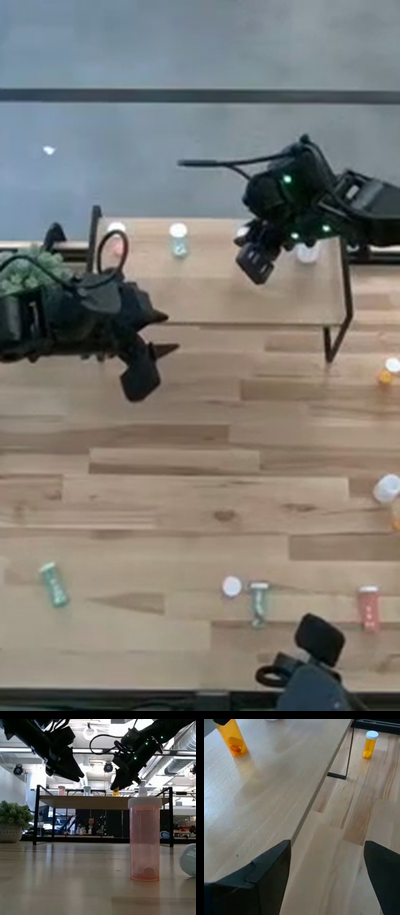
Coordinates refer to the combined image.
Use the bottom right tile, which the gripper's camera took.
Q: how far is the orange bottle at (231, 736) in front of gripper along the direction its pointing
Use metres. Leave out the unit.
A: 0.141
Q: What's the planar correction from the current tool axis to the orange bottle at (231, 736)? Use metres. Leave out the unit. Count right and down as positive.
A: [-0.114, -0.077]
